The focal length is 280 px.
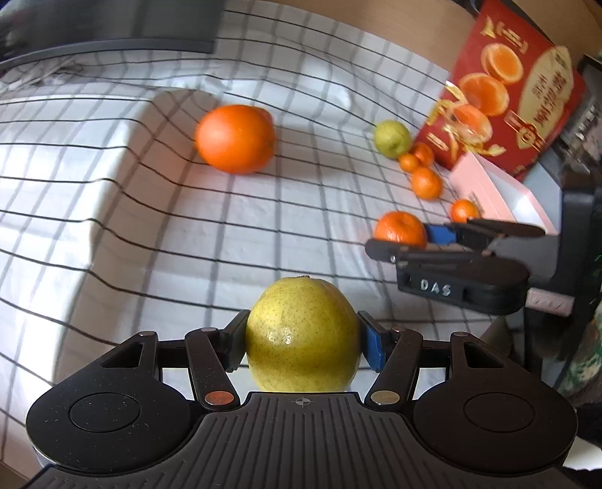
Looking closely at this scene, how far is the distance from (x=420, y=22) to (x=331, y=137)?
0.934ft

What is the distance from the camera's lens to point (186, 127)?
11.19 inches

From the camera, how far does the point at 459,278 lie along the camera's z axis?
14.2 cm

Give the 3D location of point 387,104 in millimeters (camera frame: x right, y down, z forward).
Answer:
(147, -248, 423)

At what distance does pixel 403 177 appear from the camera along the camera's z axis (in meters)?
0.379

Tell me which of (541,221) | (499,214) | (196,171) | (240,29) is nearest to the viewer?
(196,171)

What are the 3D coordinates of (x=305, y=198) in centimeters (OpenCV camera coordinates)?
(0.4, -5.0, 28.1)

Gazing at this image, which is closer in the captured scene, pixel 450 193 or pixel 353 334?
pixel 353 334

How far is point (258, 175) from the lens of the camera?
28.2 centimetres

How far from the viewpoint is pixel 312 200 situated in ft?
0.924

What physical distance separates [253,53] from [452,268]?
1.296 feet

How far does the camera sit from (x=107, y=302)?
0.492ft

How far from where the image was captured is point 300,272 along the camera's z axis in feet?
0.730

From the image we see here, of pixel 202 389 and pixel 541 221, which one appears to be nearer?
pixel 202 389

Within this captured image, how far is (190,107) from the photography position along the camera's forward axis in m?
0.304

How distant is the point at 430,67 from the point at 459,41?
86 mm

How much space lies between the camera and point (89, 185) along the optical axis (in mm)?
177

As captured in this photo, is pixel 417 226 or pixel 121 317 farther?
pixel 417 226

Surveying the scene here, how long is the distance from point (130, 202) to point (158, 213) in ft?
0.086

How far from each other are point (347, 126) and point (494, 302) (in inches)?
14.23

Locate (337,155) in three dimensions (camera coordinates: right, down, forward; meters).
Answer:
(0.047, -0.122, 0.356)

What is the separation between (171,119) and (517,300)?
348 mm

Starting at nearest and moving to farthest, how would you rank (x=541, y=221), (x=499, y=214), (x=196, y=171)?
(x=196, y=171)
(x=499, y=214)
(x=541, y=221)
